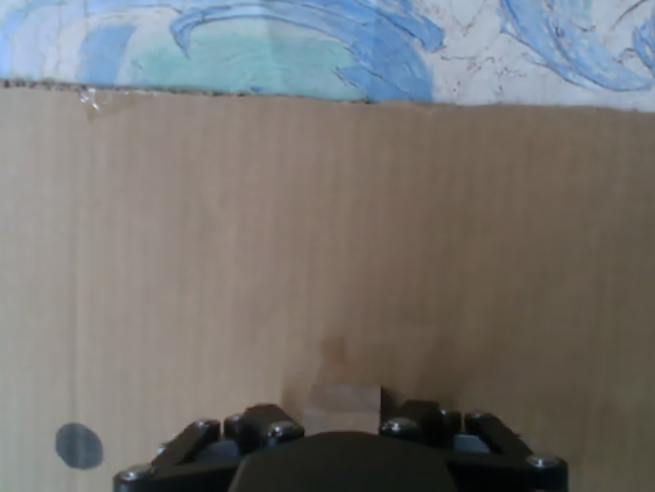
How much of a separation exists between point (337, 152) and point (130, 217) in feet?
0.326

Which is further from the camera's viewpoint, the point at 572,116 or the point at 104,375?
the point at 104,375

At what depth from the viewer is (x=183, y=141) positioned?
0.279 metres

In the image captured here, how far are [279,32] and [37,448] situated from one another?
227 millimetres

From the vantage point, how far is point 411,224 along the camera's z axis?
27.3cm

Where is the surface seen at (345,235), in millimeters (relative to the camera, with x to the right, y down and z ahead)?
(8, -5, 276)

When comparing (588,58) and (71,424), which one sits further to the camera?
(71,424)

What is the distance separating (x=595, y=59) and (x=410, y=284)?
12.6cm

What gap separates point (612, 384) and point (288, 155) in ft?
0.580

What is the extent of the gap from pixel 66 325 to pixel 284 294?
0.104m

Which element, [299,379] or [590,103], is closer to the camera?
[590,103]

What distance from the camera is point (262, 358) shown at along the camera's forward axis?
0.287m

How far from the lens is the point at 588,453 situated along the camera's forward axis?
276 millimetres

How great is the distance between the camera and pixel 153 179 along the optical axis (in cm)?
28.3

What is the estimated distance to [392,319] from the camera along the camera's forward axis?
278 mm

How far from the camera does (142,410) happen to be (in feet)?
0.972

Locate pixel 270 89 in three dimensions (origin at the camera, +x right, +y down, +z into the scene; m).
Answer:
(-0.025, -0.070, 0.277)

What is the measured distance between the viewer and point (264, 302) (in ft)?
0.931

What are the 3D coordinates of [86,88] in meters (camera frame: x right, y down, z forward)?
(-0.109, -0.071, 0.284)

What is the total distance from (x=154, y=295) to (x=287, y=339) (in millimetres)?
64

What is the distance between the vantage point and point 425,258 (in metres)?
0.274
